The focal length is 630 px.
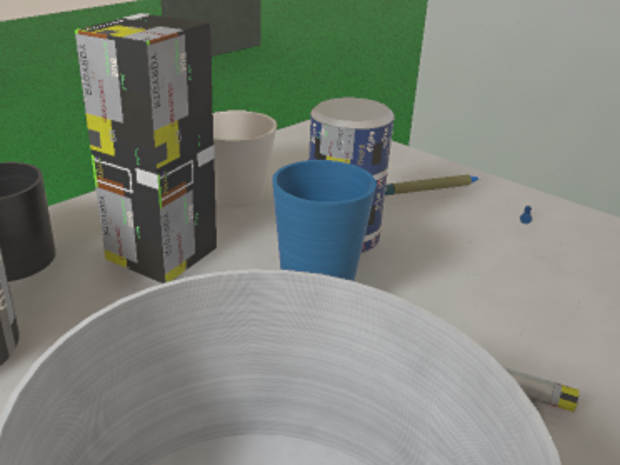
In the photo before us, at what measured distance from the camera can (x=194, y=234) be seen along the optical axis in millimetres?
511

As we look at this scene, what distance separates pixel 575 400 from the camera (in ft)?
1.32

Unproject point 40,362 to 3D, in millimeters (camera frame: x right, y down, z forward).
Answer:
(-111, 54, 248)

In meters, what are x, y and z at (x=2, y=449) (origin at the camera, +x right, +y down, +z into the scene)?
(-0.111, 0.078, 0.215)

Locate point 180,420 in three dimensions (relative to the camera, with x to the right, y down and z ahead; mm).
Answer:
(-72, 104, 344)

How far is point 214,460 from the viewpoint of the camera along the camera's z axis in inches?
13.73

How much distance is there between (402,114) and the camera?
2.78 metres

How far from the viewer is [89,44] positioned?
425 mm

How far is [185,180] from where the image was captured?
48.0cm

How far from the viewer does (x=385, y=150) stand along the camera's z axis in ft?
1.68

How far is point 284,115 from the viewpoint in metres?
2.72

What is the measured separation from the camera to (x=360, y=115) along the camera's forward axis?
1.643 ft
